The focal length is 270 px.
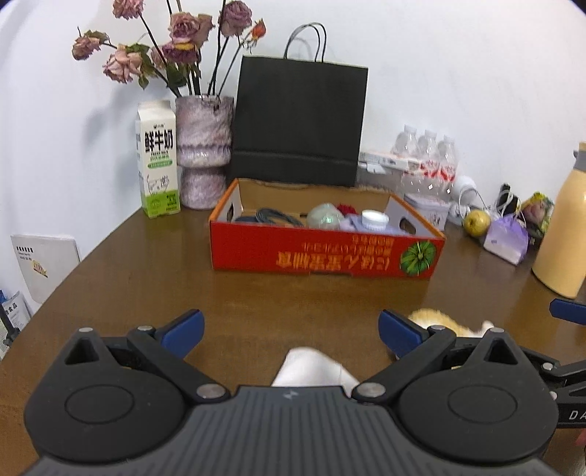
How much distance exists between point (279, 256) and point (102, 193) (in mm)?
618

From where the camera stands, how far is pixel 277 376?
0.716 feet

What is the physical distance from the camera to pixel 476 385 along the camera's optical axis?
52 millimetres

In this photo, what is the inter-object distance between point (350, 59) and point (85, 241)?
924 mm

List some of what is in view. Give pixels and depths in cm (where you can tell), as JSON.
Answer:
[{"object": "clear green-tinted ball", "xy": [324, 216]}, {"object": "coiled dark cable", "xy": [272, 216]}, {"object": "red cardboard box", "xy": [322, 253], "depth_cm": 35.0}, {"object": "brown table", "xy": [146, 278], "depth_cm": 32.3}, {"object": "white sock", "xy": [312, 369], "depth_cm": 20.9}]

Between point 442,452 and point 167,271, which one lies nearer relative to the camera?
point 442,452

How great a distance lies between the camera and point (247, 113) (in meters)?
0.484

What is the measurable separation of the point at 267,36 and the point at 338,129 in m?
0.295

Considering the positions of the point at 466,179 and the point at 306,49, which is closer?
the point at 306,49

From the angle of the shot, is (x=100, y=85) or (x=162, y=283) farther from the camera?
(x=100, y=85)

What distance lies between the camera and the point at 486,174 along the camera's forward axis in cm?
66.0

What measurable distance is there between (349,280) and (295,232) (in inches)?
4.06

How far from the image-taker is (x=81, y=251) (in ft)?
2.333

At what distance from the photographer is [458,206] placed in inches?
25.65

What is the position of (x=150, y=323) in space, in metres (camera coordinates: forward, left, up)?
(0.255, 0.150, -0.085)

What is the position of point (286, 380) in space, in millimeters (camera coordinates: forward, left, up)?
(200, 4, -109)

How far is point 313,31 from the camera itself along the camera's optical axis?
0.495 metres

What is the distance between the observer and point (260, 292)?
32.5cm
